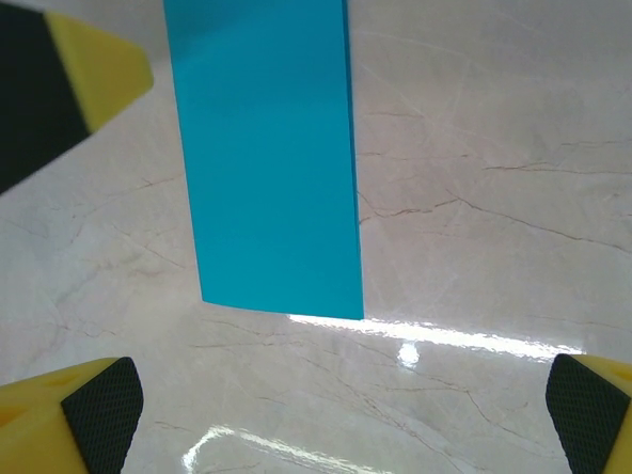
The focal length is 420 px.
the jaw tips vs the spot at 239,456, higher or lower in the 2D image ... higher
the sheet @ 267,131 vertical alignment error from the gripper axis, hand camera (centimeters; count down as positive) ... -2
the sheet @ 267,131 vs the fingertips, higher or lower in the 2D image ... higher
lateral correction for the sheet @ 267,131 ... left
